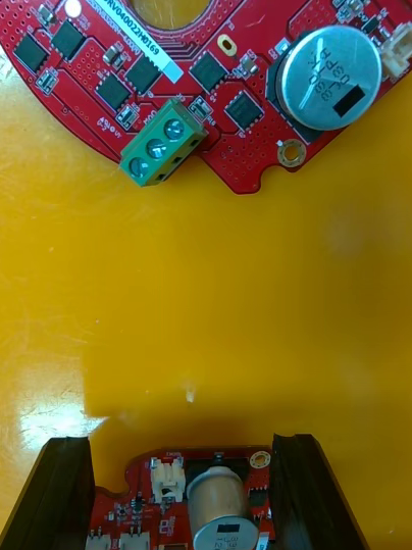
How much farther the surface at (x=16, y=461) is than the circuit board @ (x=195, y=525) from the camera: 2 cm.
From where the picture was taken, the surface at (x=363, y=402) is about 12 cm away.
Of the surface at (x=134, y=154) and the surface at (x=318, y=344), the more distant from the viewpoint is the surface at (x=318, y=344).
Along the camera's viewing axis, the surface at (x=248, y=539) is 10 cm out.
